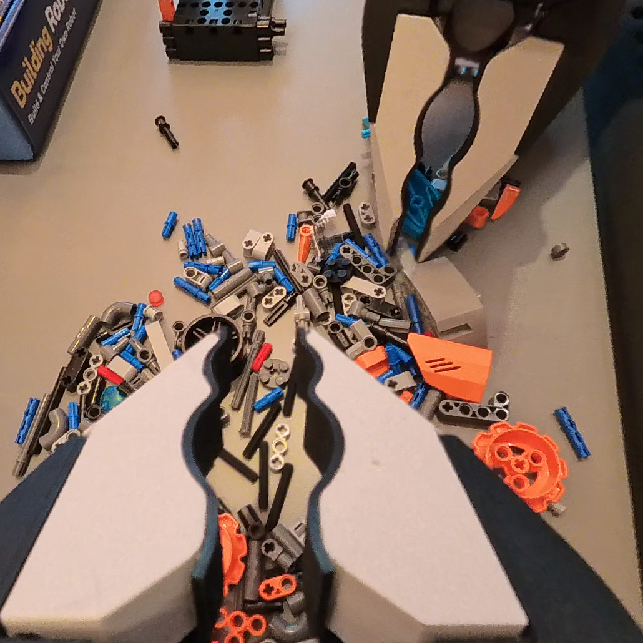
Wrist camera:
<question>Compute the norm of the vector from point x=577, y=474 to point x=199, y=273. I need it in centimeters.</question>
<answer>about 20.8 cm</answer>
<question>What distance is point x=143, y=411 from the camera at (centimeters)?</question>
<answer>about 9.6 cm</answer>
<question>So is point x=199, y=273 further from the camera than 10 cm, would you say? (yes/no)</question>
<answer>yes</answer>
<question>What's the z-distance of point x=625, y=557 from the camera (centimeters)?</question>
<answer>about 21.4 cm</answer>
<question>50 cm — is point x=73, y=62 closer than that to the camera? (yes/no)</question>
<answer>yes</answer>
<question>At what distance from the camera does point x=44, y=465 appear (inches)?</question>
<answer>about 3.1 in</answer>
